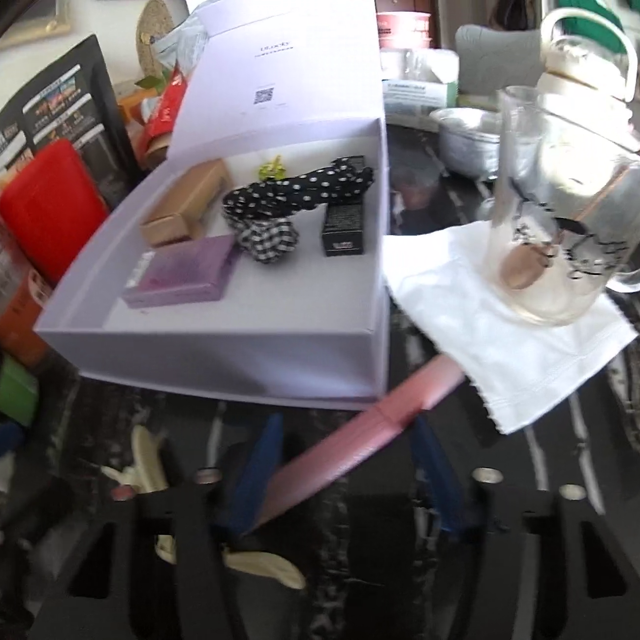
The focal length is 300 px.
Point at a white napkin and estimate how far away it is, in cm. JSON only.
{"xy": [501, 335], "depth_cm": 14.2}
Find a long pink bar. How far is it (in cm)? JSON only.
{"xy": [354, 443], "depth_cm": 11.5}
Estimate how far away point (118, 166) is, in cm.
24.2
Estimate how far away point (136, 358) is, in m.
0.121
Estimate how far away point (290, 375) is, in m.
0.114
